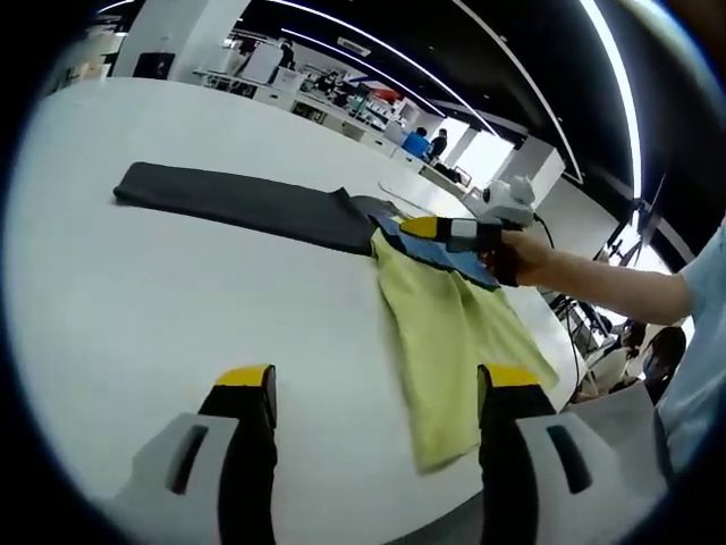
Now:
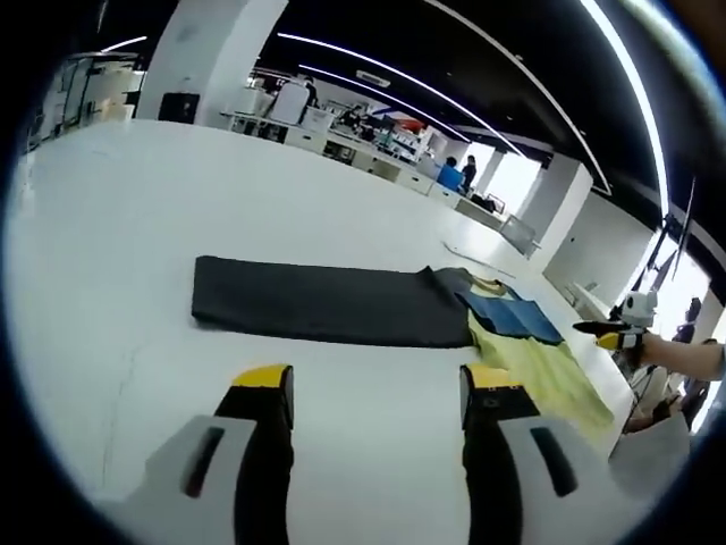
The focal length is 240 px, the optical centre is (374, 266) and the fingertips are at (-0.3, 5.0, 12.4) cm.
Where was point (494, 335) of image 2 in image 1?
[400, 253]
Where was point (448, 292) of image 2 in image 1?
[361, 213]
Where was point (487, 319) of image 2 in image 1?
[395, 237]
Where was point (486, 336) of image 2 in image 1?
[387, 249]
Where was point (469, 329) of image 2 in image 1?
[370, 240]
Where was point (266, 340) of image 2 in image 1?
[170, 216]
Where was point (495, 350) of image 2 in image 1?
[391, 258]
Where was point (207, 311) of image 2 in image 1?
[126, 190]
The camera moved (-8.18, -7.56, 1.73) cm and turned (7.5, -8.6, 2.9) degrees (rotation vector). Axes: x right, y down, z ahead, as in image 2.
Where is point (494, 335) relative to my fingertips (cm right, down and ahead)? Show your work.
In image 1: (400, 253)
Lens distortion: too large to triangulate
Estimated depth ≈ 30.7 cm
Right of the camera ≈ 17.4 cm
Down from the camera ≈ 10.1 cm
Offset = (right, down, depth) - fingertips = (17.4, 10.1, 30.7) - (-0.3, 5.0, 12.4) = (17.7, 5.1, 18.3) cm
If I closed now, would that point be between the fingertips? no
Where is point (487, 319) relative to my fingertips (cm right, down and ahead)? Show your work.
In image 1: (395, 237)
Lens distortion: too large to triangulate
Estimated depth ≈ 31.4 cm
Right of the camera ≈ 16.4 cm
Down from the camera ≈ 7.7 cm
Offset = (right, down, depth) - fingertips = (16.4, 7.7, 31.4) - (-0.3, 5.0, 12.4) = (16.7, 2.7, 19.0) cm
If I closed now, would that point be between the fingertips? no
